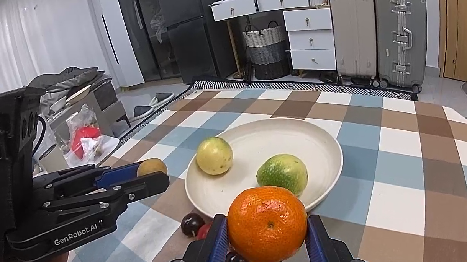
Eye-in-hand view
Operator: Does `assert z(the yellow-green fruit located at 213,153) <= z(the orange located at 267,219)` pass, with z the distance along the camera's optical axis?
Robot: no
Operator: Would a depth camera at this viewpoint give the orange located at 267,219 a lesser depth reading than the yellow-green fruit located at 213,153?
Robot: yes
